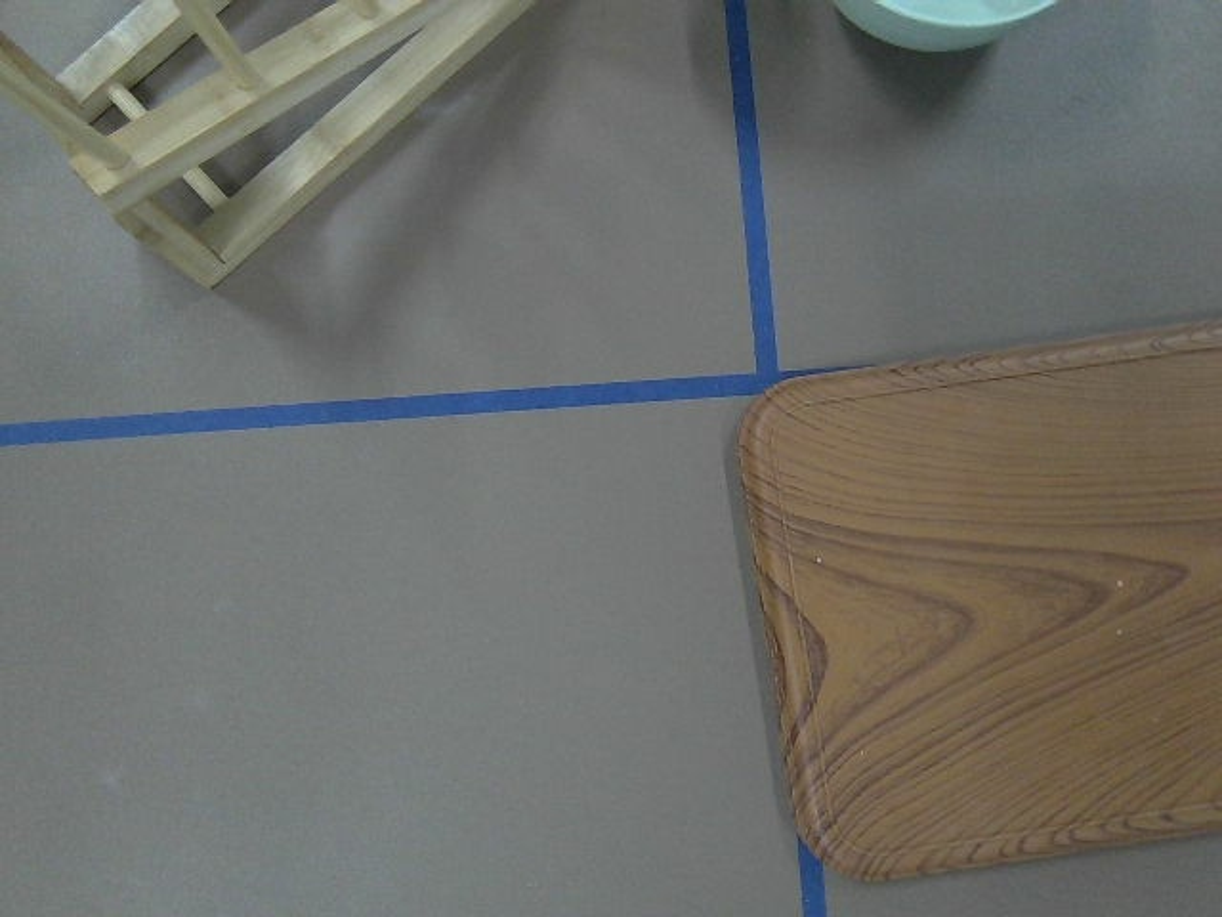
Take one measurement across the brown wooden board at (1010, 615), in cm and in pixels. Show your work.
True span ~ 21.3 cm
Edge pixels: (976, 358), (1043, 854)
Span in pixels = sqrt((1043 - 976)**2 + (854 - 358)**2) = 501 px
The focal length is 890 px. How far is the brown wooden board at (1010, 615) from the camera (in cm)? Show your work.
Distance = focal length * true span / span in pixels = 890 * 21.3 / 501 = 37.8 cm
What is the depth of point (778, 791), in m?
0.385
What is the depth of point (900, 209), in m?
0.415
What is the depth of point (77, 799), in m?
0.390
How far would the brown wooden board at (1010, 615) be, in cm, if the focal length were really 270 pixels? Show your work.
Distance = focal length * true span / span in pixels = 270 * 21.3 / 501 = 11.5 cm
